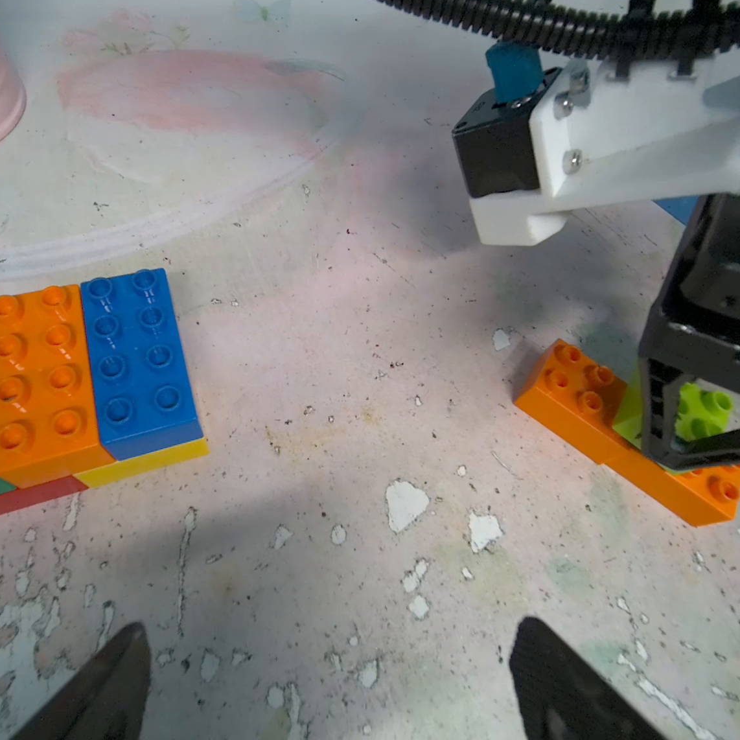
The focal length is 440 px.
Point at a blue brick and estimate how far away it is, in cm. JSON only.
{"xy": [140, 379], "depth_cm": 15.5}
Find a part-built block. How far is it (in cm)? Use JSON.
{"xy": [24, 498], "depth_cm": 16.0}
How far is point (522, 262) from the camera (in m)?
0.251
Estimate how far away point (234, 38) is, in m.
0.302
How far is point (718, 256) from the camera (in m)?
0.100
